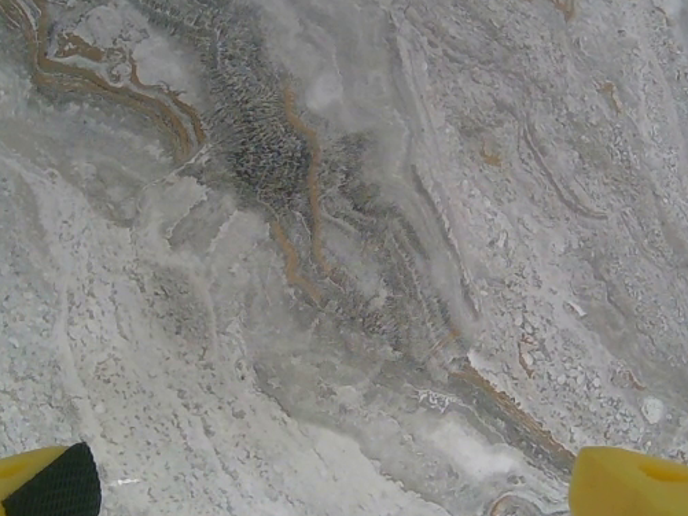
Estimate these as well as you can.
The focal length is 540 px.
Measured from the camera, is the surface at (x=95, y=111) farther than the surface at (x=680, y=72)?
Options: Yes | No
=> No
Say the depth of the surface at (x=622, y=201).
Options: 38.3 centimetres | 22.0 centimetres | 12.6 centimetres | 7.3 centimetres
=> 22.0 centimetres
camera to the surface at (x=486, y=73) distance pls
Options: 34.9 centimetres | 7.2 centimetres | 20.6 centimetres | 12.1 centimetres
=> 20.6 centimetres
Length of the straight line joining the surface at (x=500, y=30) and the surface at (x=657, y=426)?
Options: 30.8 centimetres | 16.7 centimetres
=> 16.7 centimetres
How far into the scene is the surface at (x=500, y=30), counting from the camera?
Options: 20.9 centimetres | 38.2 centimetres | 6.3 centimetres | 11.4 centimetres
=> 20.9 centimetres
